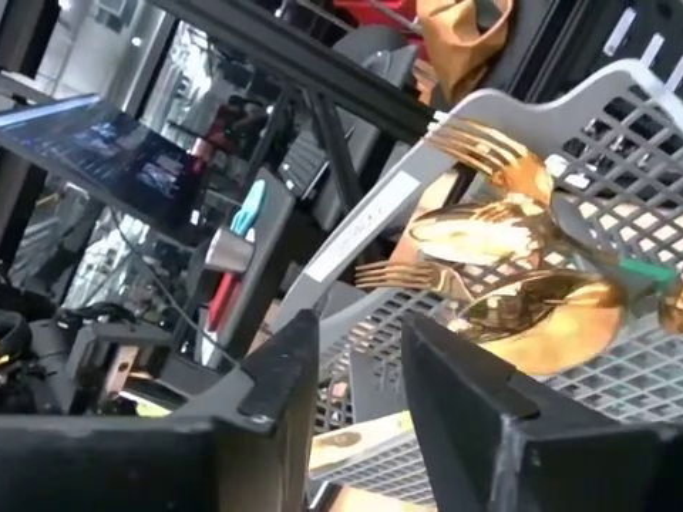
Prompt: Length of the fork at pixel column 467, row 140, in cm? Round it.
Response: The actual length of the fork at pixel column 467, row 140 is close to 6 cm.

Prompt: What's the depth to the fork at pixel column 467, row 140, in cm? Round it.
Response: The fork at pixel column 467, row 140 is at a depth of 21 cm.

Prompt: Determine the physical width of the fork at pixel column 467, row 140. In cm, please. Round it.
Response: The physical width of the fork at pixel column 467, row 140 comes out to 2 cm.

